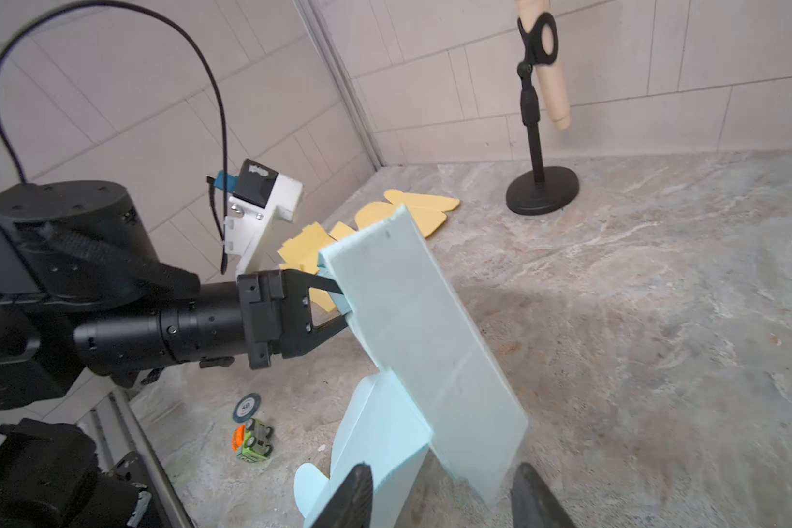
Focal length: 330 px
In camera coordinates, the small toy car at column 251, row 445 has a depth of 36.7 centimeters.
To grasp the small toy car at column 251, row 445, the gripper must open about 4.8 centimeters.
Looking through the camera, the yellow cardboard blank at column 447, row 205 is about 61.5 centimeters away.
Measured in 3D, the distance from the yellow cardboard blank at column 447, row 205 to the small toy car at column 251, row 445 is 46.3 centimeters.
